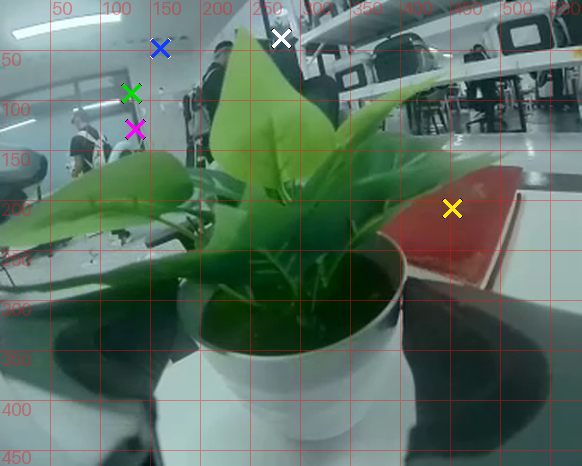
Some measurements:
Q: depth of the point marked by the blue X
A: It's about 2.92m away.
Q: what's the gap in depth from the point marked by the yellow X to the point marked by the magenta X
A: 3.06m behind.
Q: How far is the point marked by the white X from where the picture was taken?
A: Looks like 4.43m.
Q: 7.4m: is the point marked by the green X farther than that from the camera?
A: No
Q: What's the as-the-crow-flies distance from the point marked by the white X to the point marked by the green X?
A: 3.70m or so.
